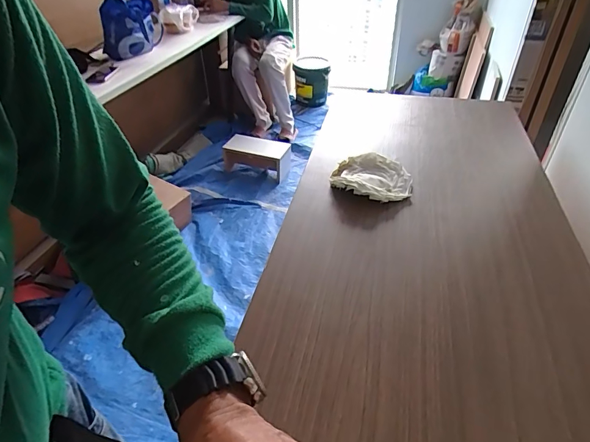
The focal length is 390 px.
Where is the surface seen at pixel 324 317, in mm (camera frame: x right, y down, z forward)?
(47, 153, 626)

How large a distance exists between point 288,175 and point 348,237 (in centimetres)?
160.8

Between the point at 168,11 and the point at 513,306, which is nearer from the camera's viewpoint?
the point at 513,306

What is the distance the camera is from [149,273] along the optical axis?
34.1cm

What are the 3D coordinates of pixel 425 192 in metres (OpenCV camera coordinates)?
(0.290, -0.063, 0.879)

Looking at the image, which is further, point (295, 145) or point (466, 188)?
point (295, 145)

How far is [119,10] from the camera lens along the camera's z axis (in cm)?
161.1

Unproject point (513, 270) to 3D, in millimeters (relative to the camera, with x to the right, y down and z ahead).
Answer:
(376, 85, 678)

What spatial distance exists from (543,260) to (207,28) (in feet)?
6.478

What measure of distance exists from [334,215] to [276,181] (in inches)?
59.53

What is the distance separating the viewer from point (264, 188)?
88.97 inches

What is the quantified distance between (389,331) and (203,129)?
95.32 inches

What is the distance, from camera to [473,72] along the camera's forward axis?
2377mm

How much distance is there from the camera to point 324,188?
0.909 metres

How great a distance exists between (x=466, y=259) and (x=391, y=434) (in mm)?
354

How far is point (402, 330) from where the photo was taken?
60.5 cm

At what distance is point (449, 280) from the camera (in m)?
0.676

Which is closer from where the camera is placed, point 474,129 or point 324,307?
point 324,307

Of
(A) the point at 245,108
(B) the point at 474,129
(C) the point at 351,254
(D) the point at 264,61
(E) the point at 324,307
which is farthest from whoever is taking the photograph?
(A) the point at 245,108

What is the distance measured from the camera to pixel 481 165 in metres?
0.982

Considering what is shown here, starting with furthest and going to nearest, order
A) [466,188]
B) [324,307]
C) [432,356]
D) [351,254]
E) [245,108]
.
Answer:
[245,108] → [466,188] → [351,254] → [324,307] → [432,356]

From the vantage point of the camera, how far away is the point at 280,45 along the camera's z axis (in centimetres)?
248.9

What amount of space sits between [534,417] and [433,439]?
0.137 m
